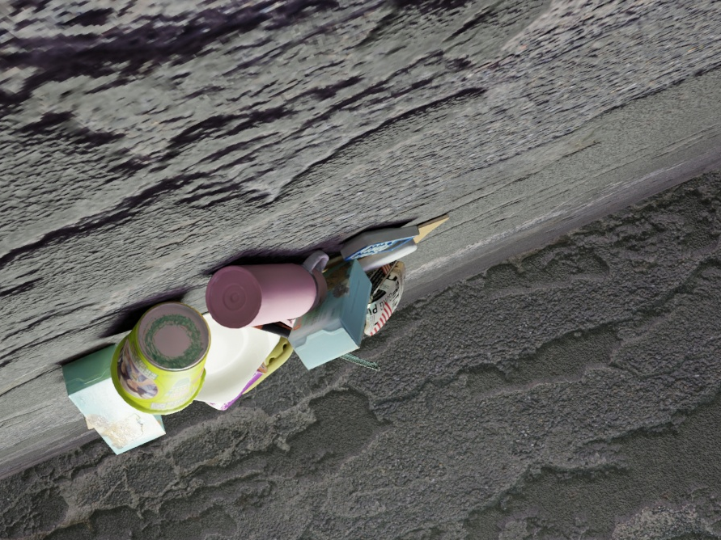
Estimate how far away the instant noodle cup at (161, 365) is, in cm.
83.0
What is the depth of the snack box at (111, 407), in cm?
97.9
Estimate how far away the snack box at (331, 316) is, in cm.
95.4
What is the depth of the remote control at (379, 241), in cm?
94.3
